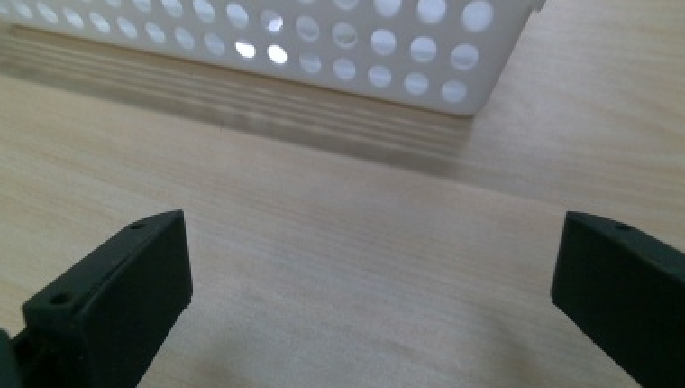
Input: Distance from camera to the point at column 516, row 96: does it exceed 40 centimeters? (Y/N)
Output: N
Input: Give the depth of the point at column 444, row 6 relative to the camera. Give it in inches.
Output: 4.8 inches
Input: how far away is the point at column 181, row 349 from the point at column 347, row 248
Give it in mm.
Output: 56 millimeters
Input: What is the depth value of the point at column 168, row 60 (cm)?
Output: 18.2 centimeters
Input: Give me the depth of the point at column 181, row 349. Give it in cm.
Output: 10.6 centimeters
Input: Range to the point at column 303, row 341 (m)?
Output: 0.108 meters
